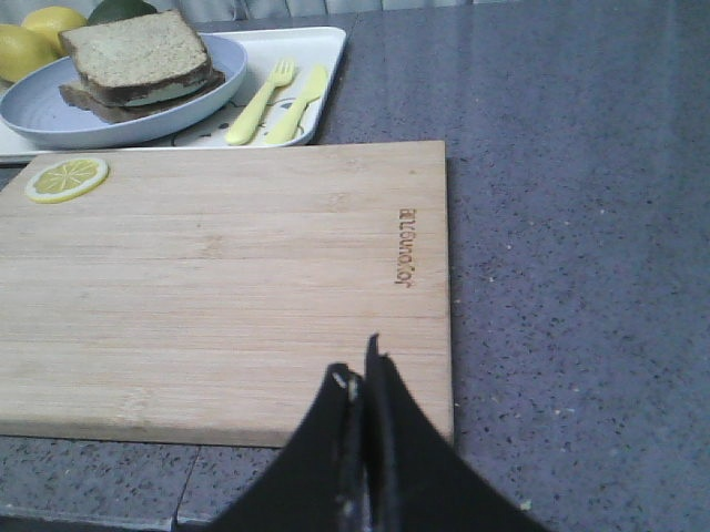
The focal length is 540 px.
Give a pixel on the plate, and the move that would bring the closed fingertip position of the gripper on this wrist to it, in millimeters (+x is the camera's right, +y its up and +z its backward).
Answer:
(44, 111), offset (-298, 169, -415)

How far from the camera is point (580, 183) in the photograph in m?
0.372

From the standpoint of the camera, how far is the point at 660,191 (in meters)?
0.357

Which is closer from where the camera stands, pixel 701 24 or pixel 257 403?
pixel 257 403

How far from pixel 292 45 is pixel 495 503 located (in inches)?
24.35

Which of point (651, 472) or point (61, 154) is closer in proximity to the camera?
point (651, 472)

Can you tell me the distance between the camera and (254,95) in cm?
53.2

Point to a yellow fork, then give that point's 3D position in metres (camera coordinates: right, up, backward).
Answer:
(261, 100), at (-0.083, 0.140, -0.503)

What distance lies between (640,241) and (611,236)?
0.015 m

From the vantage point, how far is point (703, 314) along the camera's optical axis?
277mm

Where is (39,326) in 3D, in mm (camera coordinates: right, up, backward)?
(-169, -40, -298)

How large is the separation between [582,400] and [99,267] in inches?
10.83

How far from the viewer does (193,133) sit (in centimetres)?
48.6

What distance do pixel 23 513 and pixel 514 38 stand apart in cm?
57.5

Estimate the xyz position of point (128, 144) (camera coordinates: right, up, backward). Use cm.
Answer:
(-18.5, 9.0, -45.5)

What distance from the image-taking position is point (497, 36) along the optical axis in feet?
1.937

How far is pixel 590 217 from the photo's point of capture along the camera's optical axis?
0.344 metres

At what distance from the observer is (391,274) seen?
0.299m

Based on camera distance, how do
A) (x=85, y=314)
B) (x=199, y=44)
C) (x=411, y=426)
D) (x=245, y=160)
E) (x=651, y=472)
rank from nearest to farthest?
(x=411, y=426)
(x=651, y=472)
(x=85, y=314)
(x=245, y=160)
(x=199, y=44)
